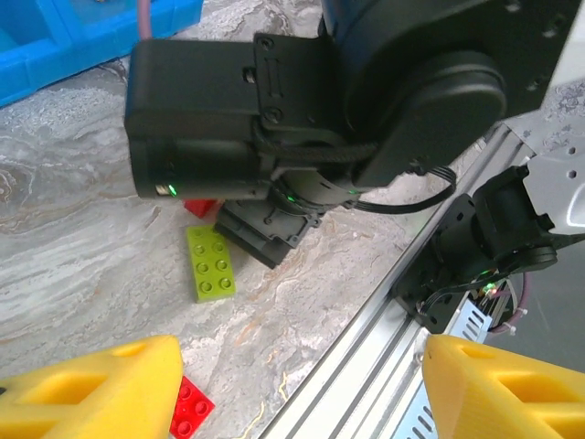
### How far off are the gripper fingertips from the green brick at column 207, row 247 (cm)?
23.0 cm

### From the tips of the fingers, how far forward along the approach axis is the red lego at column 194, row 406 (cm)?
10.3 cm

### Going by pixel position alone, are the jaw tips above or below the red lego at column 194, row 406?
above

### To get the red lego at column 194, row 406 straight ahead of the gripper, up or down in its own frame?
down

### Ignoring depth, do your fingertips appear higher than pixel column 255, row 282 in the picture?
no

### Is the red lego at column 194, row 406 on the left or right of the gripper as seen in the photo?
left

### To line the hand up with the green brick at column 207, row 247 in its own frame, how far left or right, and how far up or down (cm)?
left by 8.0 cm, then down by 8.3 cm

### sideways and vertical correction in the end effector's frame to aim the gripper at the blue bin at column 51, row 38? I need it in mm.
left by 204 mm, then up by 80 mm

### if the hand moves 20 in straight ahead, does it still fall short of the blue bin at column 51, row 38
no

